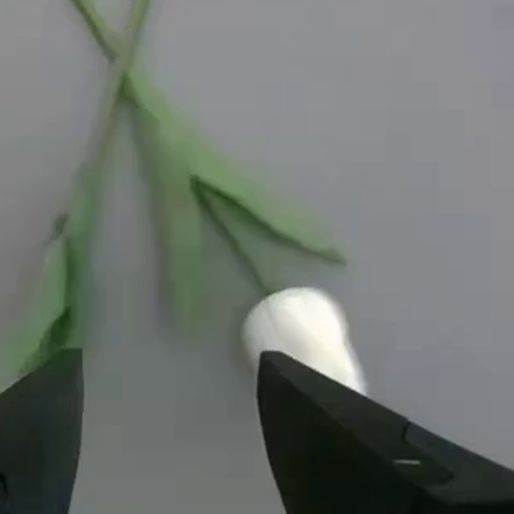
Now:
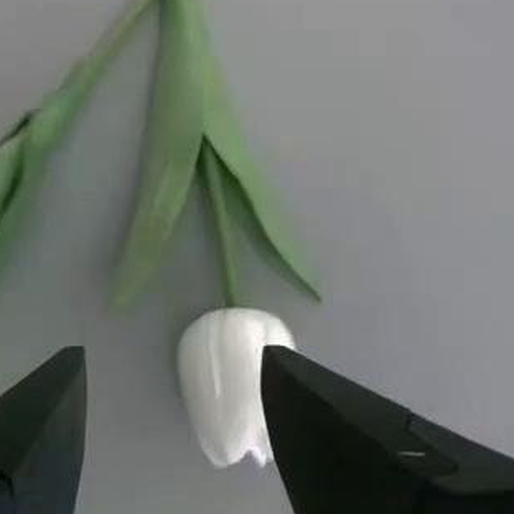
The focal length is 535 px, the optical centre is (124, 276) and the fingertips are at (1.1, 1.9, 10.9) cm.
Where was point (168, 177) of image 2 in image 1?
[176, 218]
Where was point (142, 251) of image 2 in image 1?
[182, 277]
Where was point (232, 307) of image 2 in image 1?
[270, 294]
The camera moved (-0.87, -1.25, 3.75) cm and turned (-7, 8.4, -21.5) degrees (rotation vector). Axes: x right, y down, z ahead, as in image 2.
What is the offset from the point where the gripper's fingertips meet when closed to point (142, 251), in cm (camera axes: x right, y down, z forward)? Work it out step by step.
In image 1: (182, 277)
Lens distortion: small
Corrected for the turn = (182, 277) rotated by (7, -8.4, 21.5) degrees = (113, 220)
Shift in y = 220 - 251 = -31 px
Pixels from centre = 220 - 276 = -56 px
Depth = (focal length * move down - pixels from centre * move ahead) / shift = (535 * (-1.25) - (-56) * 3.75) / (-31) = (-668.75 - (-210)) / (-31) = -458.75 / (-31) = 14.8 cm
Right of the camera = (x - centre x) * depth / focal length = (142 - 124) * 14.8 / 535 = 0.5 cm
Down from the camera = (y - centre y) * depth / focal length = (251 - 276) * 14.8 / 535 = -0.7 cm
Offset = (right, down, depth) - fingertips = (0.5, -0.7, 14.8) - (1.1, 1.9, 10.9) = (-0.6, -2.6, 3.9) cm
Between the fingers? no
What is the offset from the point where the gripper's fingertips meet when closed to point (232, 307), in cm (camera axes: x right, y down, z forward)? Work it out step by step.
In image 1: (270, 294)
Lens distortion: small
Corrected for the turn = (270, 294) rotated by (7, -8.4, 21.5) degrees = (186, 267)
Shift in x = 186 - 232 = -46 px
Pixels from centre = 186 - 124 = 62 px
Depth = (focal length * move right - pixels from centre * move ahead) / shift = (535 * (-0.87) - 62 * 3.75) / (-46) = (-465.45 - 232.5) / (-46) = -697.95 / (-46) = 15.2 cm
Right of the camera = (x - centre x) * depth / focal length = (232 - 124) * 15.2 / 535 = 3.1 cm
Down from the camera = (y - centre y) * depth / focal length = (307 - 276) * 15.2 / 535 = 0.9 cm
Offset = (right, down, depth) - fingertips = (3.1, 0.9, 15.2) - (1.1, 1.9, 10.9) = (2.0, -1.0, 4.3) cm
Between the fingers? no
